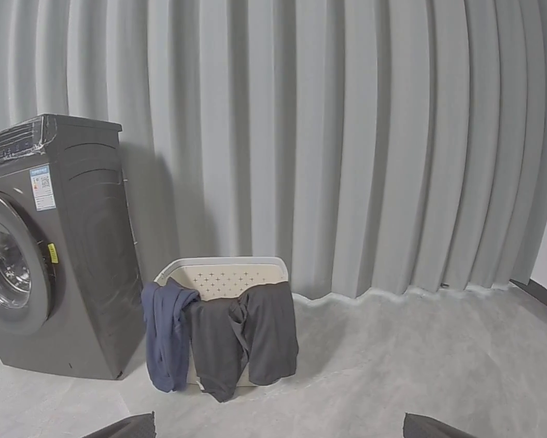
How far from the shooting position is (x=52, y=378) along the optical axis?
27.87 inches

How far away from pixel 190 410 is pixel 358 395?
51.8cm

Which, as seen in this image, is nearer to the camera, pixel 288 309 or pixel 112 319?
pixel 288 309

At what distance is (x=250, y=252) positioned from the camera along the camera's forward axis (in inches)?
49.01

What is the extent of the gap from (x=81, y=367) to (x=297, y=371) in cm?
75.1

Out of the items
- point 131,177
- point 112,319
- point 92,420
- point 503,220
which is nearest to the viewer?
point 92,420

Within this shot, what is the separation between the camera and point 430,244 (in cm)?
126.6

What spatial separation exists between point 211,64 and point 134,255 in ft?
2.71

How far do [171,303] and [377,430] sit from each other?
652 mm

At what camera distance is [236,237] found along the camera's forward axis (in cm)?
116.7

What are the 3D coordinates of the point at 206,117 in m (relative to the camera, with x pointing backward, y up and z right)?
(-1.123, 0.433, -0.275)

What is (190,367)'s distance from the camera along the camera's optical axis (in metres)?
0.69

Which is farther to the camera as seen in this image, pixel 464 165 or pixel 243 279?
pixel 464 165

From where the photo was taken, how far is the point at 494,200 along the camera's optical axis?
1.23m

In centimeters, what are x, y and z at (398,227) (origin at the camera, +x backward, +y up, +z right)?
(-123.3, -2.4, 59.7)

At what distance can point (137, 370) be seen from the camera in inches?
31.25

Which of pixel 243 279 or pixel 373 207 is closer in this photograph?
pixel 243 279

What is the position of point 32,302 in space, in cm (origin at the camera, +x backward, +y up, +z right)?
(-59.8, -20.4, -70.5)

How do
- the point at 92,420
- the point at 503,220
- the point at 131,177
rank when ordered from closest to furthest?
the point at 92,420 → the point at 131,177 → the point at 503,220

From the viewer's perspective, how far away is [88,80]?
99.5 cm

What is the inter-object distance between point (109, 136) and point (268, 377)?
923 millimetres

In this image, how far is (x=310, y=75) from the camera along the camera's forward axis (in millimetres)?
1084

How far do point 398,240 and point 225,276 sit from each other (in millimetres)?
848
